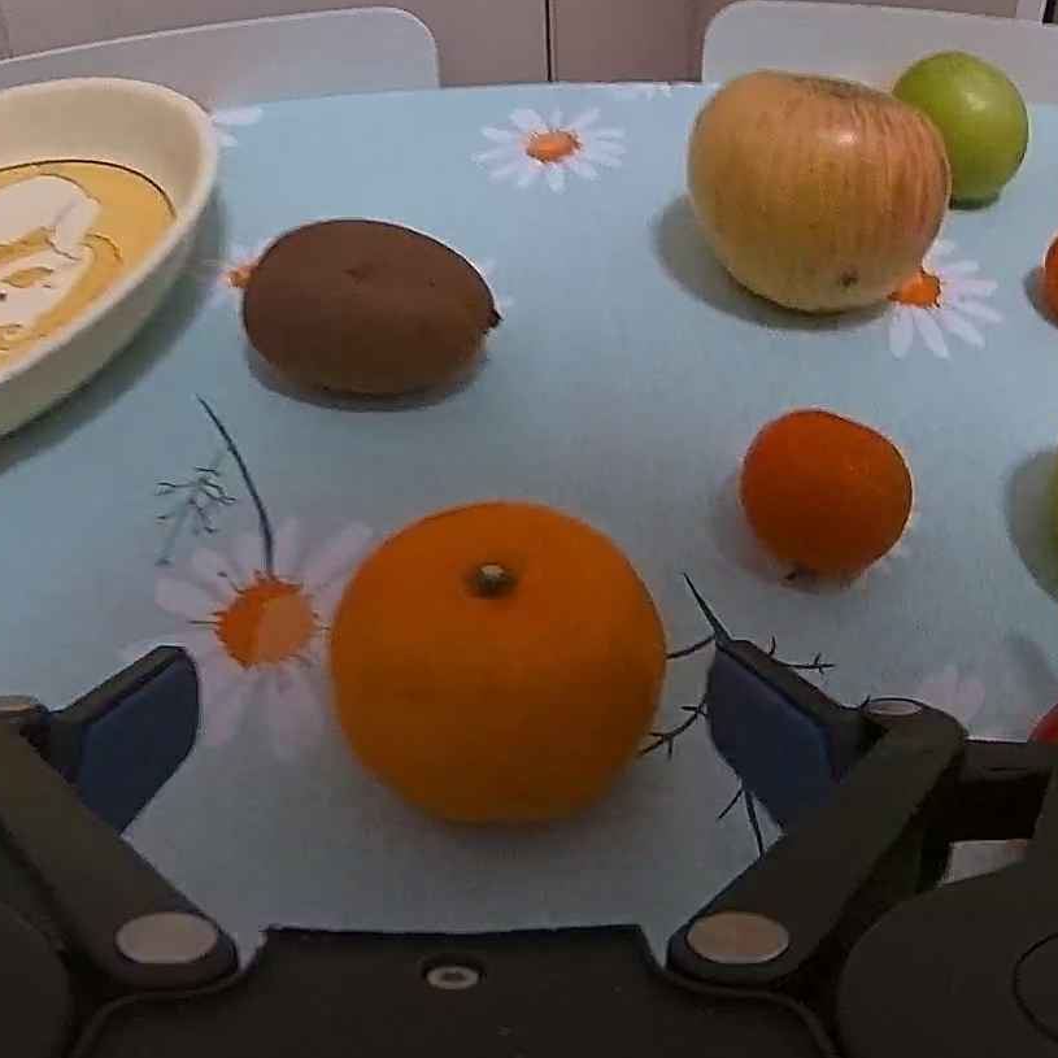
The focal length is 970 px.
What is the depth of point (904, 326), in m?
0.252
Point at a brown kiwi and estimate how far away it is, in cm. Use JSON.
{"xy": [347, 305], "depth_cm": 22.4}
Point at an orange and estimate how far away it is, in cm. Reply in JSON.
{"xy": [499, 651], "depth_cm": 14.4}
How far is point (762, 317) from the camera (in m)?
0.258
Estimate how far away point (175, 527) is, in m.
0.220
